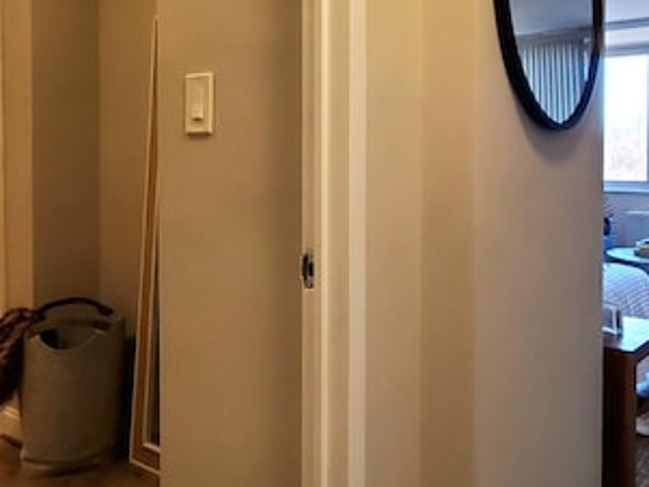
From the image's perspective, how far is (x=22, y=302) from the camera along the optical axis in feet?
9.44

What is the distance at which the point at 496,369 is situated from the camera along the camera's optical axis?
4.13ft

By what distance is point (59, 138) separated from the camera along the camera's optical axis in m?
2.83

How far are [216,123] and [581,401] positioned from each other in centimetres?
117

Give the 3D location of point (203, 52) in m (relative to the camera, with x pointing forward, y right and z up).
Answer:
(1.36, -0.26, 0.42)

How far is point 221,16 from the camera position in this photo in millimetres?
1318

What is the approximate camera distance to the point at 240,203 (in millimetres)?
1329

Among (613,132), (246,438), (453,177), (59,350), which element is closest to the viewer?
(453,177)

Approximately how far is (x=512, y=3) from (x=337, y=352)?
0.75m

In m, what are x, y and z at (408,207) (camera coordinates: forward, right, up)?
(1.21, 0.16, 0.07)

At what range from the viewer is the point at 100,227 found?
9.90ft

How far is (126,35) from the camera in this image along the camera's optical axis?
9.11 feet

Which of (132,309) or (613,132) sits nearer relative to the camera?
(132,309)

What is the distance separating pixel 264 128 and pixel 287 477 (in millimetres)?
680

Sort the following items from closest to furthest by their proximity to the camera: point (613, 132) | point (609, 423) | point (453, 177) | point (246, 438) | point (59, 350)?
point (453, 177) → point (246, 438) → point (609, 423) → point (59, 350) → point (613, 132)

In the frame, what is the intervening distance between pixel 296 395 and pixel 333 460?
0.17m

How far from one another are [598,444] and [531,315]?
677mm

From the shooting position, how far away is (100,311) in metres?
2.96

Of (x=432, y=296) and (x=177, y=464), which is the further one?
(x=177, y=464)

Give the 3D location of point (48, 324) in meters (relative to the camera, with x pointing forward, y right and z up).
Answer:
(2.84, -1.18, -0.33)

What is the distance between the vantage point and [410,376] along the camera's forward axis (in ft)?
4.15

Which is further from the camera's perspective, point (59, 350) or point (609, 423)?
point (59, 350)

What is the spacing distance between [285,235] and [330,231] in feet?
0.59
